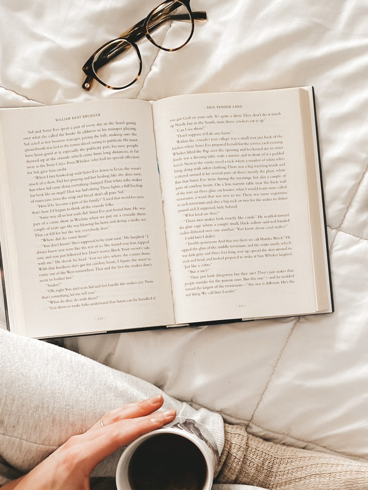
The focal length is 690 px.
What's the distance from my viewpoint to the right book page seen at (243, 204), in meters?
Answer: approx. 0.681 meters
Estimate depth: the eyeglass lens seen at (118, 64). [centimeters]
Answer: approx. 69.7 centimeters
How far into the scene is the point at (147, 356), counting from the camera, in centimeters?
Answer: approx. 70.1 centimeters
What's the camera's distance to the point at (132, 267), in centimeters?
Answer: approx. 67.8 centimeters
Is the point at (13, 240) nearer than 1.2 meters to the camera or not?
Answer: yes
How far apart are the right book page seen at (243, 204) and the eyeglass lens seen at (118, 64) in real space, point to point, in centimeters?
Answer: approx. 18.9 centimeters
